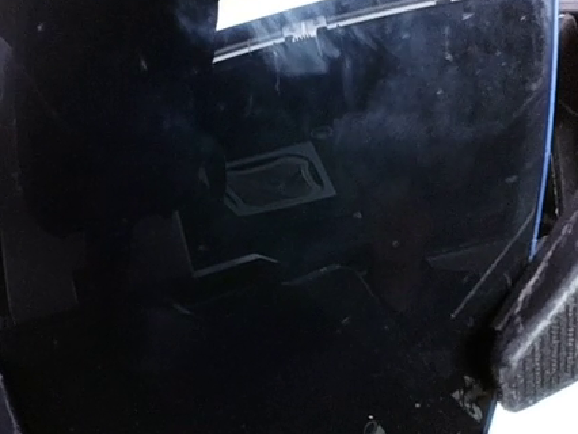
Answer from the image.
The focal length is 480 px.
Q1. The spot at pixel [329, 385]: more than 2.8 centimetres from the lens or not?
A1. Yes.

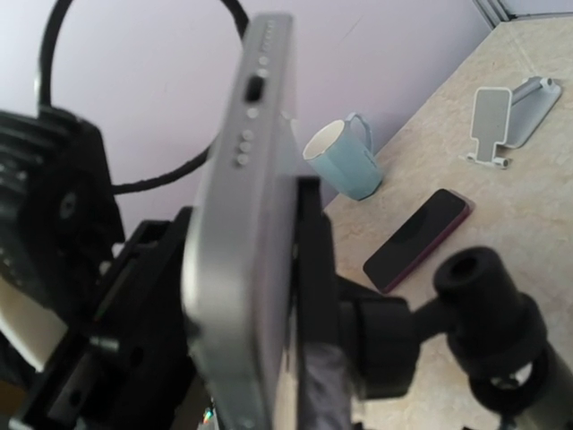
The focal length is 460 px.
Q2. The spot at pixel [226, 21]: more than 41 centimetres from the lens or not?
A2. Yes.

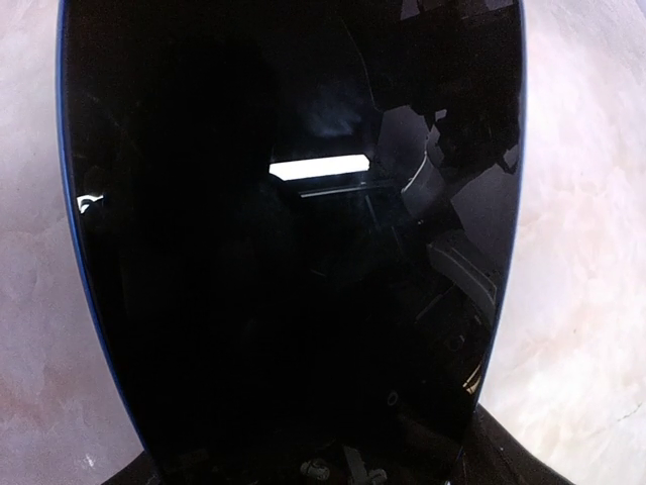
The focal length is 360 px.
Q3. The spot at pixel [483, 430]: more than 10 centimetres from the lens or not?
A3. No.

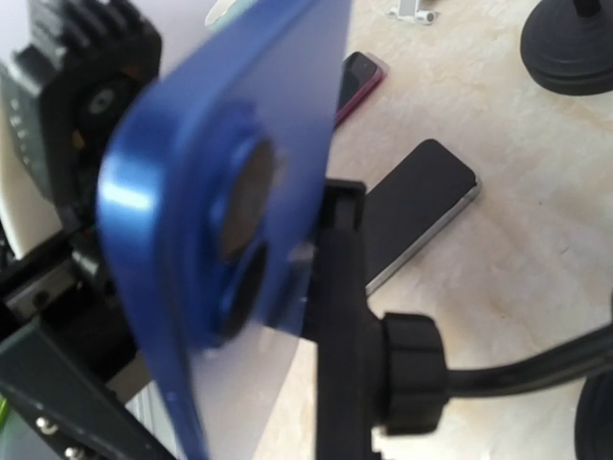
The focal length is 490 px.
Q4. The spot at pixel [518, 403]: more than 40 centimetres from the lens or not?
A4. No.

